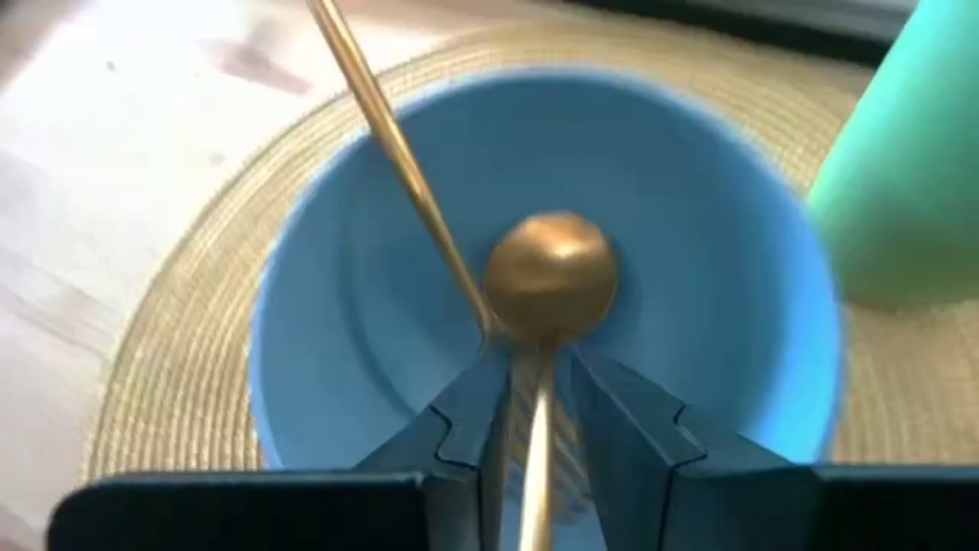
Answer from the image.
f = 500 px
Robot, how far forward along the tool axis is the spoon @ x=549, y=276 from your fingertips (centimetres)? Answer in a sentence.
The along-axis distance from the fingertips to the spoon @ x=549, y=276 works out to 6.2 cm.
